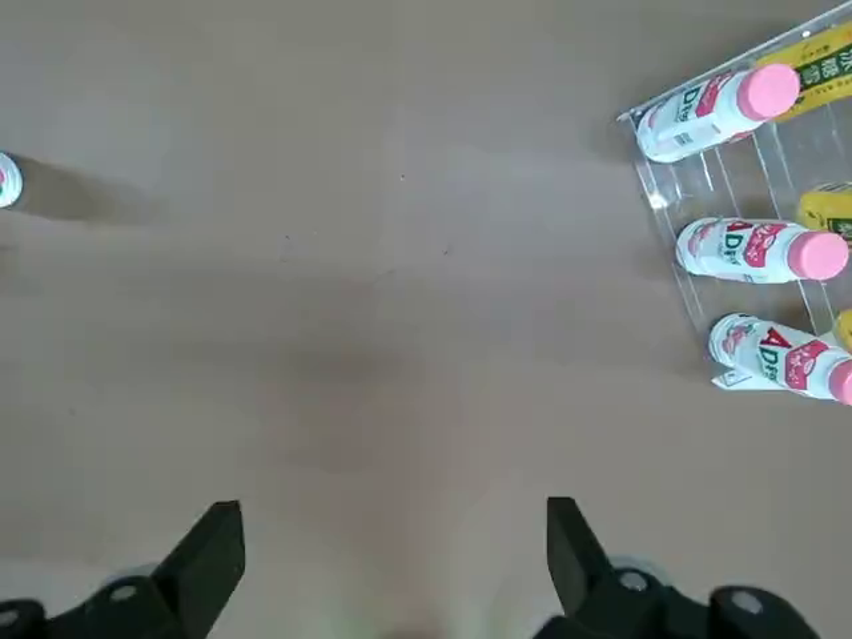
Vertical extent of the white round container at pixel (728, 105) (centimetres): 20
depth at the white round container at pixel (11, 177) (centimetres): 57
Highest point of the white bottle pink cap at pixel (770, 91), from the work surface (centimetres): 20
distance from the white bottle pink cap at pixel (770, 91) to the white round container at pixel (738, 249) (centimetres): 15
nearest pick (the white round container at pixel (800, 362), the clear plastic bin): white round container
